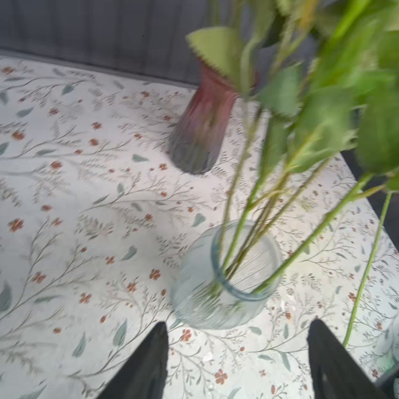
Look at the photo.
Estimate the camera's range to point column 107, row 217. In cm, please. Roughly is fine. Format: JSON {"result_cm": 42}
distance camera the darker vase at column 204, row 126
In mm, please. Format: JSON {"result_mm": 420}
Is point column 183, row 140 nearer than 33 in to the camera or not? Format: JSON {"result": true}
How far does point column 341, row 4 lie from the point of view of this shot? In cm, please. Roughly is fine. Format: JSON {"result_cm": 11}
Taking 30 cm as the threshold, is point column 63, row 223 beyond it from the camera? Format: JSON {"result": true}
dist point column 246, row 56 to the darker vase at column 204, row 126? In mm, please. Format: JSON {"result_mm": 292}
